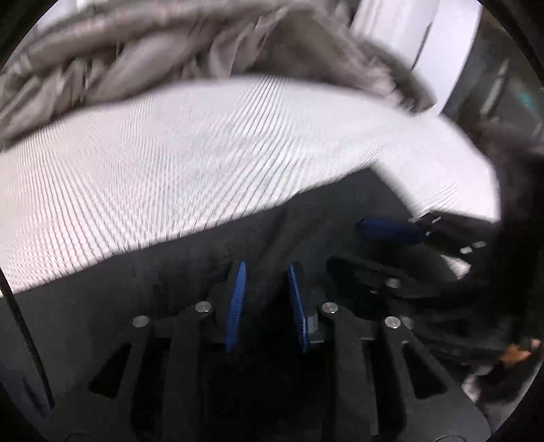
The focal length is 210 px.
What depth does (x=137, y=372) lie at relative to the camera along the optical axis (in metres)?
0.042

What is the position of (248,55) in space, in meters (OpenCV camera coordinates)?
(-0.046, -0.396, 0.396)

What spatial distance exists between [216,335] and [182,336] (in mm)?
13

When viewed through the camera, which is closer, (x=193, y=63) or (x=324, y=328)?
(x=324, y=328)

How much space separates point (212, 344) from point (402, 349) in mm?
68

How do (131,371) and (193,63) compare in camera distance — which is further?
(193,63)

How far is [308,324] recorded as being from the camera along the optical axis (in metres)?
0.071

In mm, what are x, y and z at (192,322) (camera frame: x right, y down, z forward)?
(-28, 39, 68)

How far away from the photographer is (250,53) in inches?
15.43

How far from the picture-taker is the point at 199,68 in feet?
1.264

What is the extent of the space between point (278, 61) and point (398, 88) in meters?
0.469

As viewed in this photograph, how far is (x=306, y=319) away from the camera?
0.238 feet

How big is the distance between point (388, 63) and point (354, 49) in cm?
28.1

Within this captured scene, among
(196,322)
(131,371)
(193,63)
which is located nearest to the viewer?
(131,371)

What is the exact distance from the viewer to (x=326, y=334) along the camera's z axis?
0.068 metres

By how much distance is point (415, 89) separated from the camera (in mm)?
513

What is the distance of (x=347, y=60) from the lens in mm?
399
